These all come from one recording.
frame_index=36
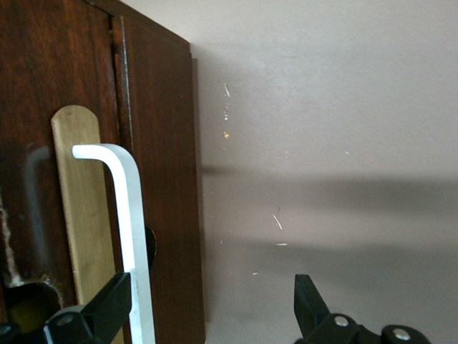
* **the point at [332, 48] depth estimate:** 0.24 m
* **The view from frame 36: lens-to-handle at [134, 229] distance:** 0.15 m
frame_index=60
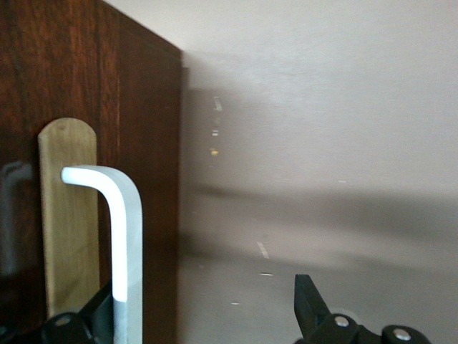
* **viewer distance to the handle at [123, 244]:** 0.12 m
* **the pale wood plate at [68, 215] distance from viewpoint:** 0.14 m
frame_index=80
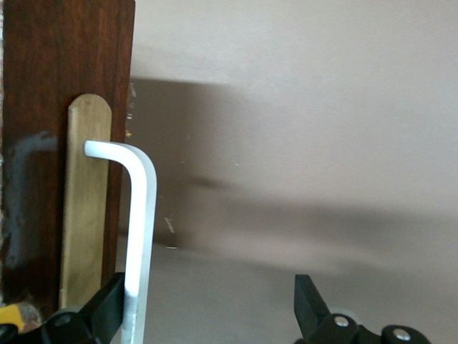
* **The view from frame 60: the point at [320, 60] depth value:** 0.22 m
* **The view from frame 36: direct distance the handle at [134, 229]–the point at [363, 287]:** 0.23 m
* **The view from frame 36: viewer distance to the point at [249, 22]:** 0.26 m
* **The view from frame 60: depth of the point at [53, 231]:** 0.13 m
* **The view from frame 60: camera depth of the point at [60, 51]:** 0.13 m
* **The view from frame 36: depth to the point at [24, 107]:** 0.12 m
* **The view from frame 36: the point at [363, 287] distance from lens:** 0.27 m
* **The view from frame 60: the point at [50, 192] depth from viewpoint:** 0.13 m
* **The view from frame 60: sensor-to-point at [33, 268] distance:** 0.13 m
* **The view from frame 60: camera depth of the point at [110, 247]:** 0.17 m
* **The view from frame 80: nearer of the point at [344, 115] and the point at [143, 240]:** the point at [143, 240]
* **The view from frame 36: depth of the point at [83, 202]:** 0.15 m
